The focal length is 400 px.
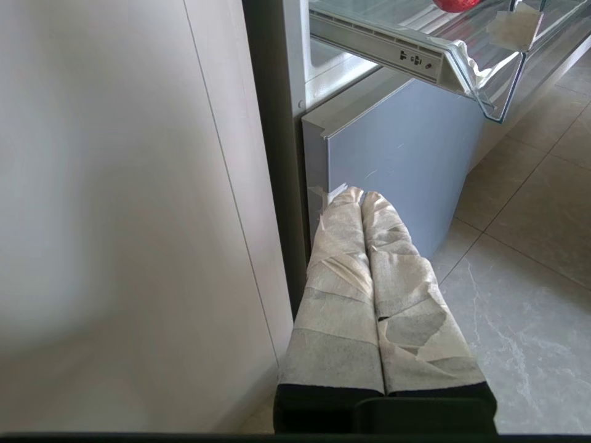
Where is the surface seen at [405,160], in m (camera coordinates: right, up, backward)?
(0.201, 0.113, -0.726)

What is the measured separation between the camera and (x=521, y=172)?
1559 mm

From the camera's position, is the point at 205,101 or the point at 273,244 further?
the point at 273,244

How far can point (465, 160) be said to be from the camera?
40.15 inches

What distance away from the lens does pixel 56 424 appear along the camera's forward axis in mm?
533

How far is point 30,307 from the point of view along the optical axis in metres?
0.423

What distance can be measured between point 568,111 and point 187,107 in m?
2.000

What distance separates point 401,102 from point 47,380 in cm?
59.3

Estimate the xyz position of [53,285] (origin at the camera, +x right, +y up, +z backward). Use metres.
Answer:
(-0.248, -0.066, -0.430)

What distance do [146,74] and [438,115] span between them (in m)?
0.538

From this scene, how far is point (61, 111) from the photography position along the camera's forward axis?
13.74 inches

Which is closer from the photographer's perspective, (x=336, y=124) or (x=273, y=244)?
(x=336, y=124)

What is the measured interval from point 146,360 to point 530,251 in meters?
1.241

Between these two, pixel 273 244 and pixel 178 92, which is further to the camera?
pixel 273 244

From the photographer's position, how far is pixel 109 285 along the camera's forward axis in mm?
485

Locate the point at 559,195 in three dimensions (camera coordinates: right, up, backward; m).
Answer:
(1.012, 0.102, -1.467)

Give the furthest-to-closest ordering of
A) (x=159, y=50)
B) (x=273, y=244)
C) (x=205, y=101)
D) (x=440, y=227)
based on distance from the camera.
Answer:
(x=440, y=227) > (x=273, y=244) > (x=205, y=101) > (x=159, y=50)

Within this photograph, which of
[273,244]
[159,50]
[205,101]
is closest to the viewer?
[159,50]

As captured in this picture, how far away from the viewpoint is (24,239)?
1.255ft

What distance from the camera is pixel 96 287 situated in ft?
1.544

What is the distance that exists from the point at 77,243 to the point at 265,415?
794mm

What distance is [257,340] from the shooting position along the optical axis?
845 mm

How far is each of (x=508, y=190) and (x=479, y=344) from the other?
67.8cm
